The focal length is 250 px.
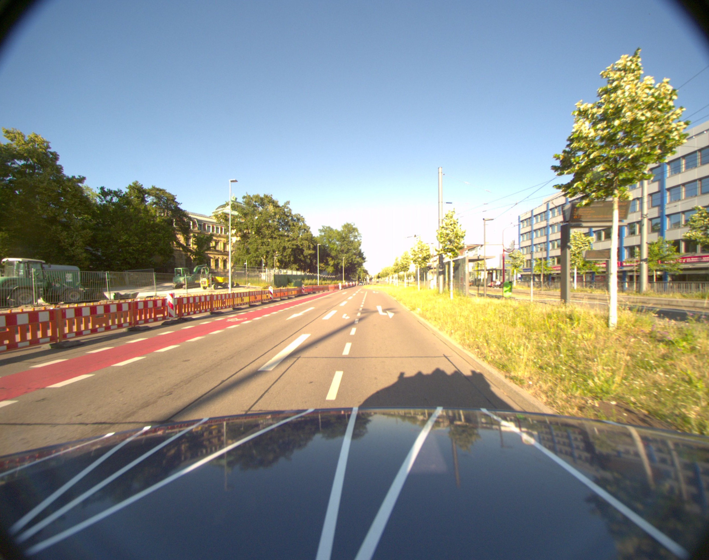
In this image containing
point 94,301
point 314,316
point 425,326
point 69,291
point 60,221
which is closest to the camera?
point 425,326

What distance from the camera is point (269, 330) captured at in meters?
8.82

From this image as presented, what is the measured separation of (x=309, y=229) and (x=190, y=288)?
34.3 metres

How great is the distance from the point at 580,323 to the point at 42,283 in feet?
81.0

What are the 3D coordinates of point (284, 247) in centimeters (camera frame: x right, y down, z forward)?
(-1647, -810, 5752)

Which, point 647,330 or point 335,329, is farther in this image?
point 335,329

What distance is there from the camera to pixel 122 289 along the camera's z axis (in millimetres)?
30274

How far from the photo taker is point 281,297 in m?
24.2

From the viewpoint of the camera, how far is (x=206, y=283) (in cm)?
2935

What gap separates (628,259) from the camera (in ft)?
119

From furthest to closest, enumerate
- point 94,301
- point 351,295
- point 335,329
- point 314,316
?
point 351,295 → point 94,301 → point 314,316 → point 335,329

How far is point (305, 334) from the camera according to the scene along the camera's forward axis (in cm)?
804

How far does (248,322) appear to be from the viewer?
11.0m

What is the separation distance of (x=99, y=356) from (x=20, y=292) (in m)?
13.5

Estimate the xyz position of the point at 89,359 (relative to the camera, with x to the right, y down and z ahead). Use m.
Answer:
(-6.48, 1.85, 6.05)

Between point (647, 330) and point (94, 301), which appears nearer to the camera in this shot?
point (647, 330)

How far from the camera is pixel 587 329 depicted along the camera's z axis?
5.39 metres

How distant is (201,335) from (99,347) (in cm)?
253

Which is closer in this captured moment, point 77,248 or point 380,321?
point 380,321

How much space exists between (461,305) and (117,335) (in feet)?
46.0

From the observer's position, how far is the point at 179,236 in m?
69.5

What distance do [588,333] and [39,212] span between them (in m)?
44.9

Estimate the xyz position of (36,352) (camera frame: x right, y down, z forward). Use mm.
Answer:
(-8612, 1874, 6719)
